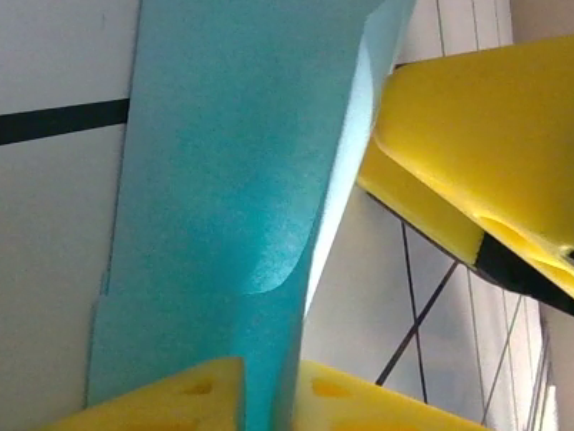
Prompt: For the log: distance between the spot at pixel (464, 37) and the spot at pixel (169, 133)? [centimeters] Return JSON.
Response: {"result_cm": 28.8}

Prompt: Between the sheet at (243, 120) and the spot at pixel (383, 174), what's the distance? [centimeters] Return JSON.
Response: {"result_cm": 5.6}

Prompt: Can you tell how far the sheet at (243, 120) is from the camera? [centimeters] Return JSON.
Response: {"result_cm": 11.8}

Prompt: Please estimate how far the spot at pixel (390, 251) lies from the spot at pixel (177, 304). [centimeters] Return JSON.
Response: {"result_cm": 12.1}

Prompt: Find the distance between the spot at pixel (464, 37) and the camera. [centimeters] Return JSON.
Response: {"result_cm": 34.2}

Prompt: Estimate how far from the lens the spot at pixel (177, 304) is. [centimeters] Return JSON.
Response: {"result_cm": 10.0}

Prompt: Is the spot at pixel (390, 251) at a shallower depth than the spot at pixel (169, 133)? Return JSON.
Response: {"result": false}

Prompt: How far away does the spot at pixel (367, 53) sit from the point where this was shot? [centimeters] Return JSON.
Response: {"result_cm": 14.3}

